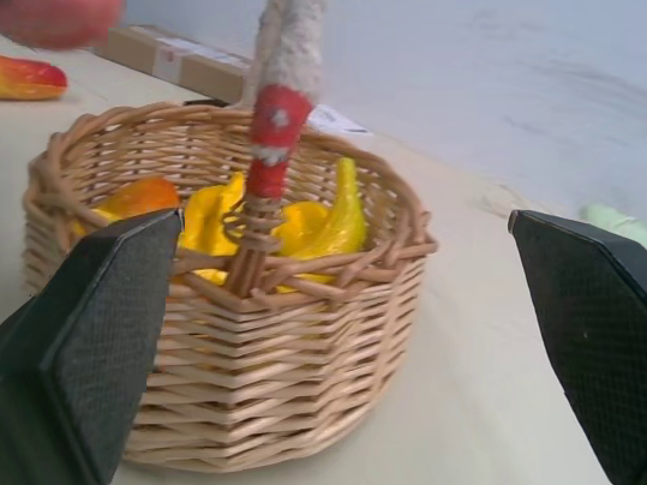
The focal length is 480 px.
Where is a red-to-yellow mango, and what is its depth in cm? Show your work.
Location: (3, 75)
Opposite edges: (0, 99), (4, 56)
Size in the image = √((4 − 0)² + (99 − 56)²) = 43 px
True size ≈ 4.4 cm
Depth = focal length × true size ÷ size in the image = 480 × 4.4 ÷ 43 = 49.1 cm
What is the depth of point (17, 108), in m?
0.489
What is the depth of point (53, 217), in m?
0.168
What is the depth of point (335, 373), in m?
0.188
